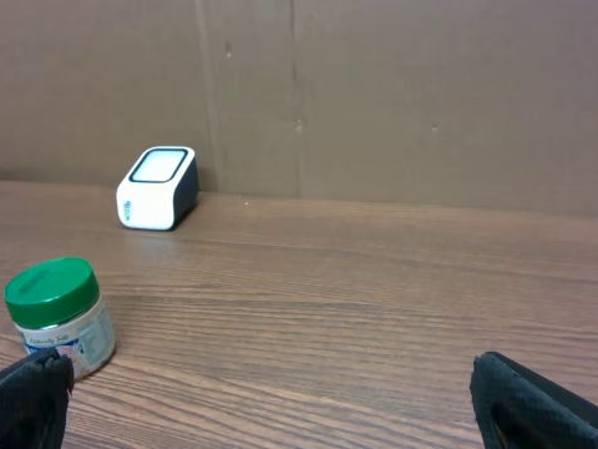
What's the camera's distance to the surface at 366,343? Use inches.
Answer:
Around 14.1 in
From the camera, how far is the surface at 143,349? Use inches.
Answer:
Around 14.1 in
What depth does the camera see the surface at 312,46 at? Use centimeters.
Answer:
Around 55.3 cm
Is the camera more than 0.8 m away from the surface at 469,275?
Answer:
No
